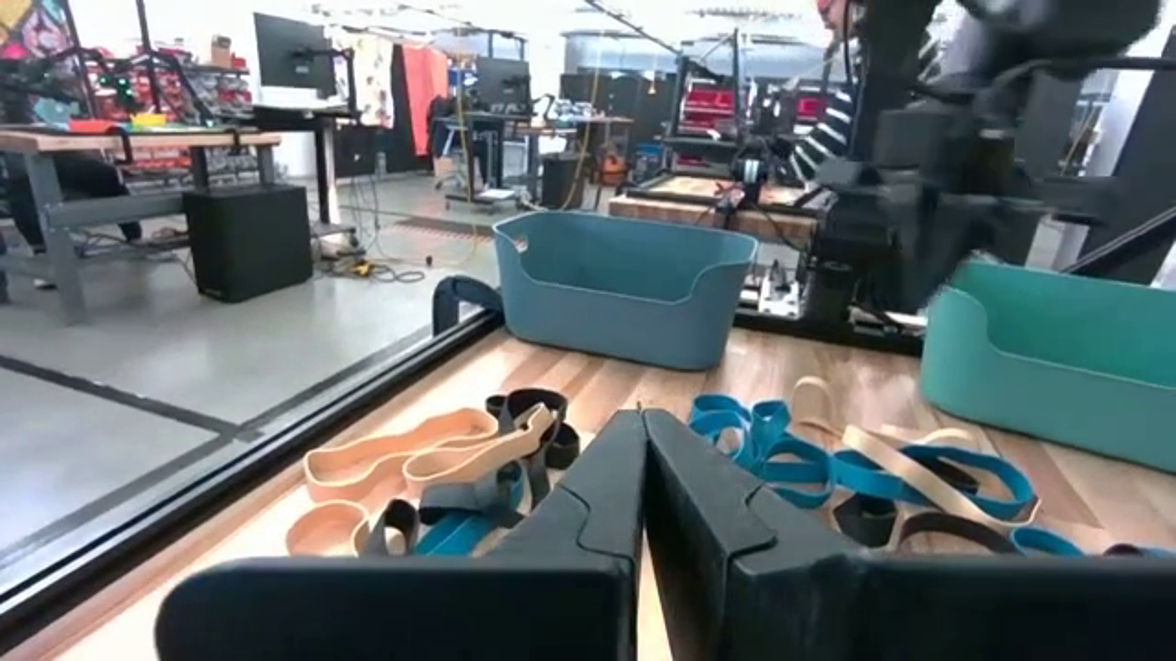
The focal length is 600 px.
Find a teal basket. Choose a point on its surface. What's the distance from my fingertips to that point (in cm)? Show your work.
Where the fingertips would meet: pixel (647, 440), depth ~ 11.0 cm
Teal basket: pixel (627, 272), depth ~ 76.7 cm
Forward = object depth - fingertip depth = 76.7 - 11.0 = 65.7 cm
Right of the fingertips ~ 3.6 cm
Down from the fingertips ~ -10.1 cm
Total distance = sqrt(forward**2 + right**2 + down**2) = sqrt(65.7**2 + 3.6**2 + (-10.1)**2) = 66.6 cm
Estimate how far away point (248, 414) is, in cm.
219.8
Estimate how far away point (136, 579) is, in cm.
30.2
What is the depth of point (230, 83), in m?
3.49
